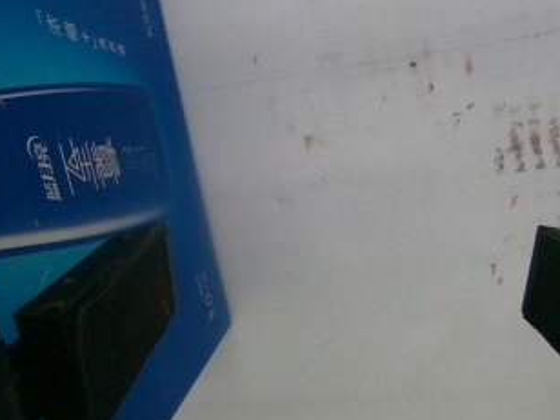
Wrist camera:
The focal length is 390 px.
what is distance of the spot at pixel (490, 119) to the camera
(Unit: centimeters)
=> 22.7
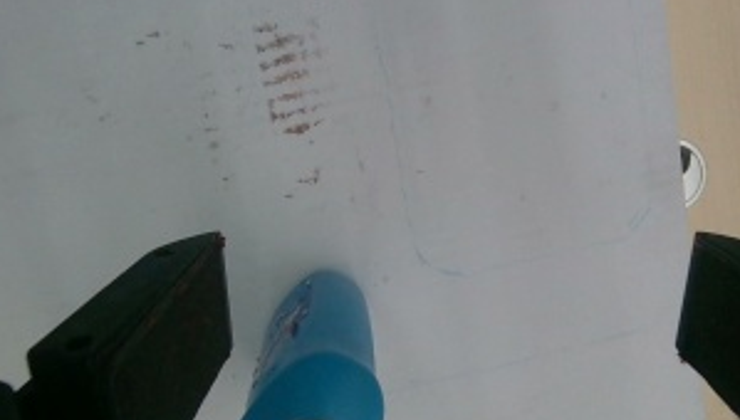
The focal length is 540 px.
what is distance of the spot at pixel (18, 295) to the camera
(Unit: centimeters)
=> 35.3
